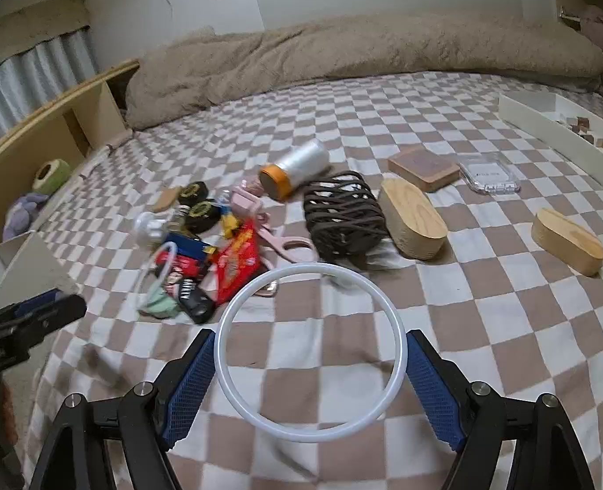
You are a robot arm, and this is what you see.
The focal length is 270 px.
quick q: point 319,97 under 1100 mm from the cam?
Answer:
Yes.
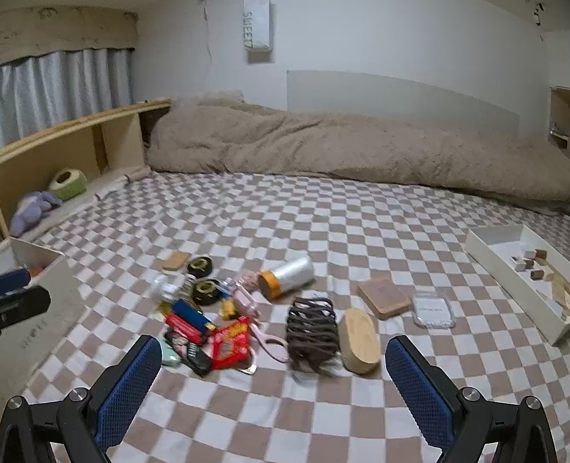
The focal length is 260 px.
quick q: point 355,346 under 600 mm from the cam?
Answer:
Yes.
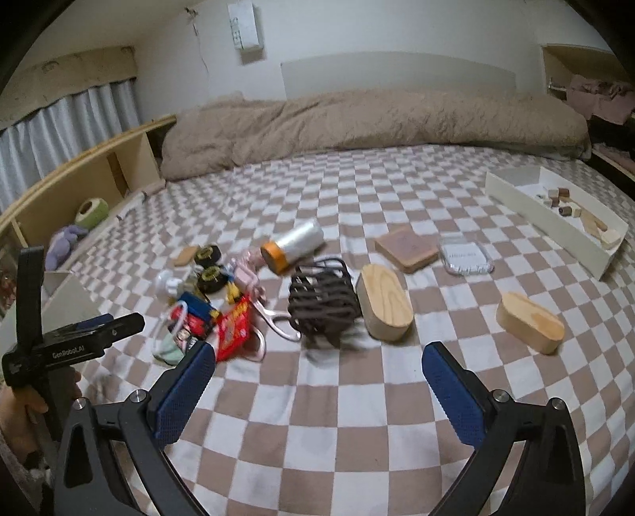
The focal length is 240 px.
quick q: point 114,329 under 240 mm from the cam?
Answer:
Yes.
